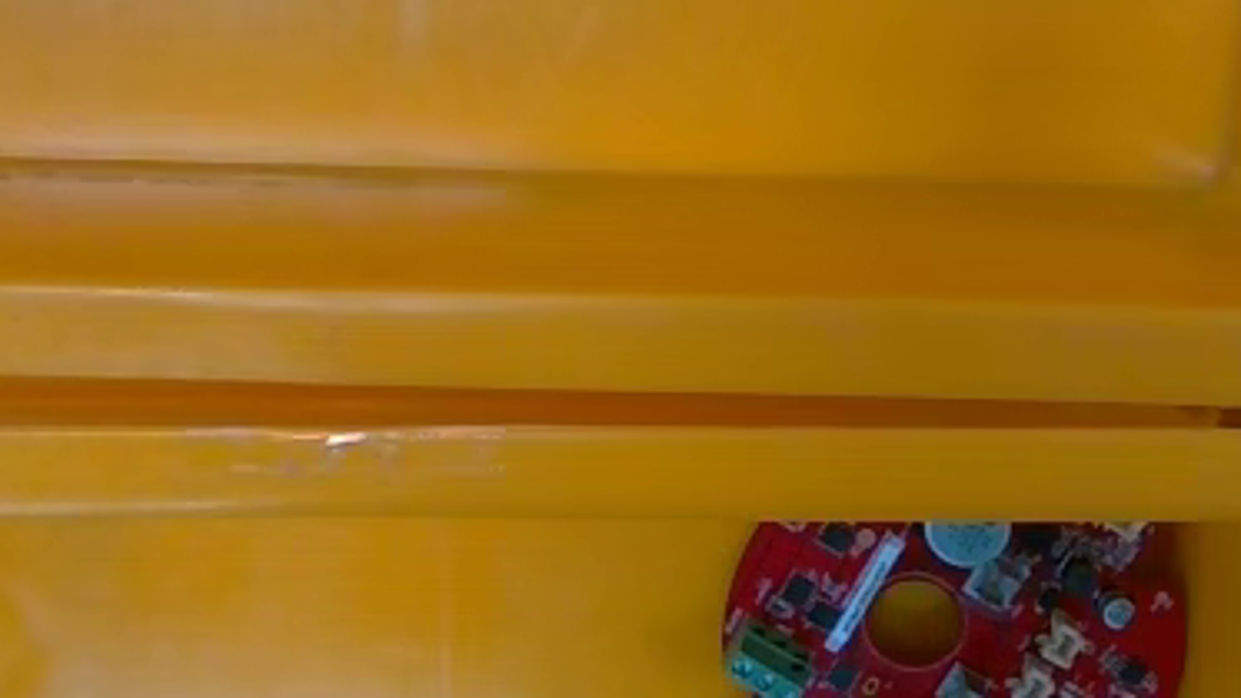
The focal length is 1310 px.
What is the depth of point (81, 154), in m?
0.245
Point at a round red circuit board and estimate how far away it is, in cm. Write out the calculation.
Position in the image: (1033, 683)
Edge pixels: (750, 684), (1176, 684)
Size in pixels = 1176 - 750 = 426 px
Physical size ≈ 8.5 cm
Distance = focal length × physical size / size in pixels = 1310 × 8.5 / 426 = 26.1 cm
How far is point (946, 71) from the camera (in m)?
0.242
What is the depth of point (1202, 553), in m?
0.251
